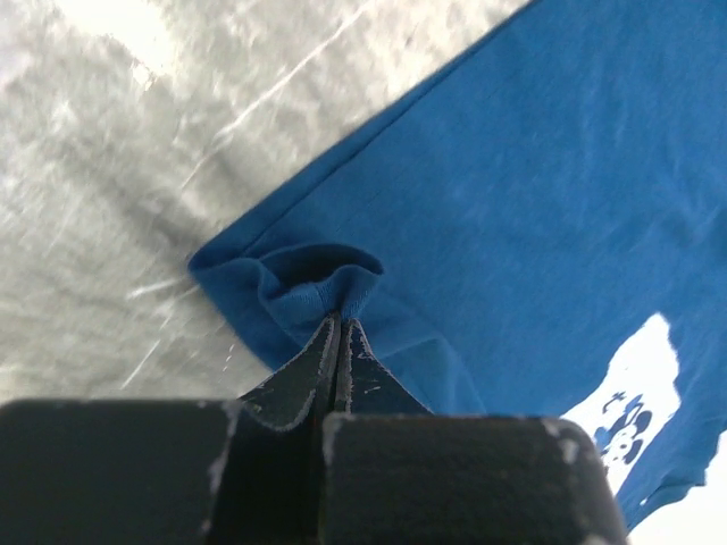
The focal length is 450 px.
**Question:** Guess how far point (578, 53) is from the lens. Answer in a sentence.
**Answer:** From the viewpoint of this photo, point (578, 53) is 20.4 centimetres away.

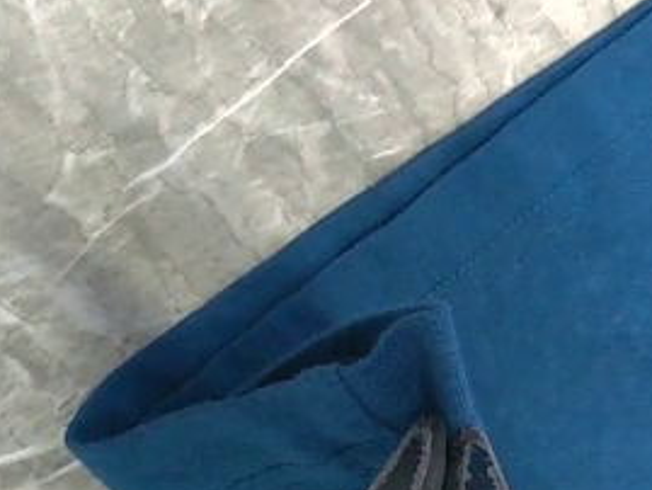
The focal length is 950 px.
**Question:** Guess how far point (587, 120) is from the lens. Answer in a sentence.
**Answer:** From the viewpoint of this photo, point (587, 120) is 20.3 centimetres away.

